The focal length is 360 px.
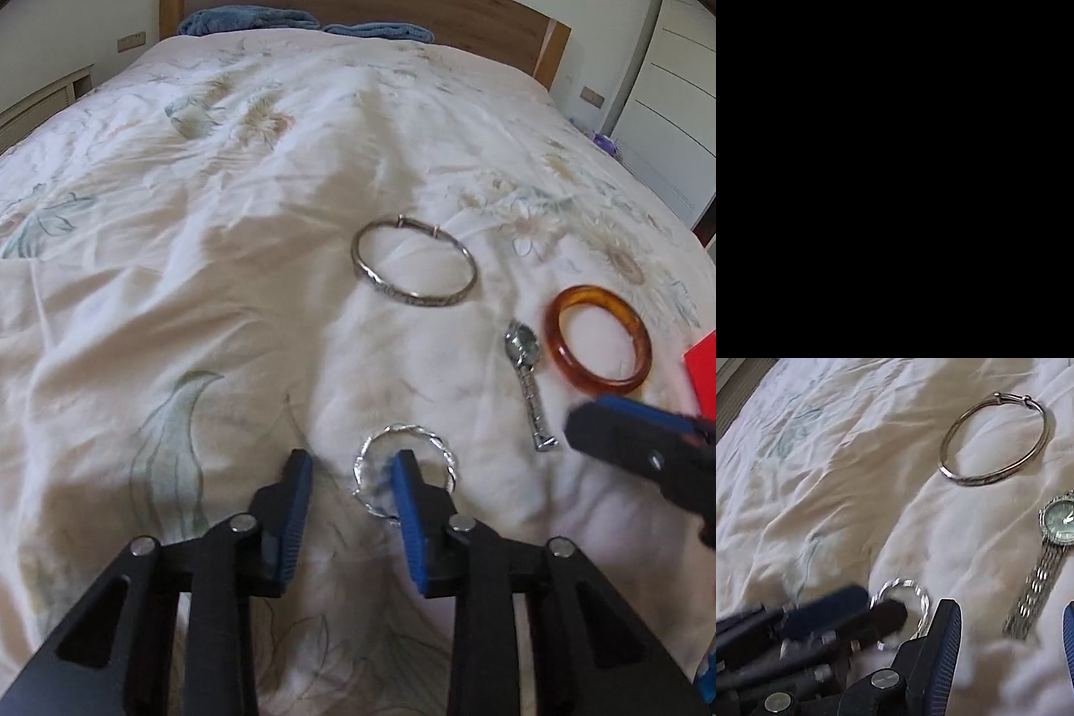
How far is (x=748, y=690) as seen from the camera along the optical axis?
128 mm

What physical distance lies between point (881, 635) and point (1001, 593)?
64mm

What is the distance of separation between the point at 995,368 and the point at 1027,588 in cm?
15.5

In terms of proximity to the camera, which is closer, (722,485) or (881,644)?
(881,644)

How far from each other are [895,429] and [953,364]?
6.1 cm

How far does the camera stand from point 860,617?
17.5 centimetres

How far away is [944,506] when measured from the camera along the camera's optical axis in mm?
199

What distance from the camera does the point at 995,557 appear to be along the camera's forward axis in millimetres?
163

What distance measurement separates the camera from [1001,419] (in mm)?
202

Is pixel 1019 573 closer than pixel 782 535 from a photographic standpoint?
Yes

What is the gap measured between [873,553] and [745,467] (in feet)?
1.12

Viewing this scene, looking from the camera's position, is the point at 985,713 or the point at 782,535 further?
the point at 782,535

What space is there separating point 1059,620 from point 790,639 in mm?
138

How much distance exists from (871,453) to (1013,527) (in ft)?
0.38

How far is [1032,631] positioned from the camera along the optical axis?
13.6 centimetres

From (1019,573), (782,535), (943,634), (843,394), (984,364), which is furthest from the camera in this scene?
(843,394)

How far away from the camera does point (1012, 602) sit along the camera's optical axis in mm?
148

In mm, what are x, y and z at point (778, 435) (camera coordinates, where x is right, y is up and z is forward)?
(-142, 112, 398)

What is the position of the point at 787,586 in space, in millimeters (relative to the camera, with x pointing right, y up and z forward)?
(-75, -33, 238)

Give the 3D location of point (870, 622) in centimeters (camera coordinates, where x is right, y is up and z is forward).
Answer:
(-1.3, -4.1, 17.4)

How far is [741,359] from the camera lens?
51.06 inches

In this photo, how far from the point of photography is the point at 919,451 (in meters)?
0.23

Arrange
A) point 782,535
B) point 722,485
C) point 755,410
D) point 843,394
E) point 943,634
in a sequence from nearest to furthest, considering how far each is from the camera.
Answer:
1. point 943,634
2. point 782,535
3. point 843,394
4. point 722,485
5. point 755,410
